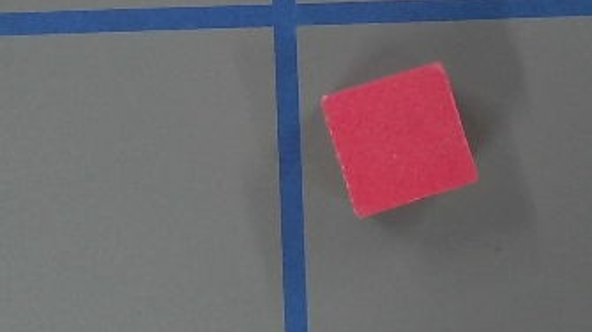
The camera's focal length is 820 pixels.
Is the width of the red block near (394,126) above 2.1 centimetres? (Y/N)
Y.
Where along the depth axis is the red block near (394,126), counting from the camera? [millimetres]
313 millimetres or so.
